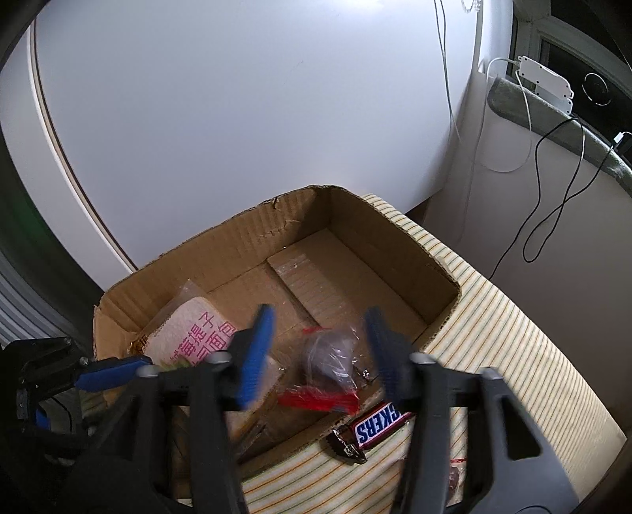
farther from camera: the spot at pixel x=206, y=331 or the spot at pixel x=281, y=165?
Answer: the spot at pixel x=281, y=165
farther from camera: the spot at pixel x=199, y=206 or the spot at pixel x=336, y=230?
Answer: the spot at pixel x=336, y=230
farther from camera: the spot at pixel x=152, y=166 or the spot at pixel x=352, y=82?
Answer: the spot at pixel x=352, y=82
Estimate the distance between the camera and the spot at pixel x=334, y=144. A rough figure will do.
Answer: 26 centimeters
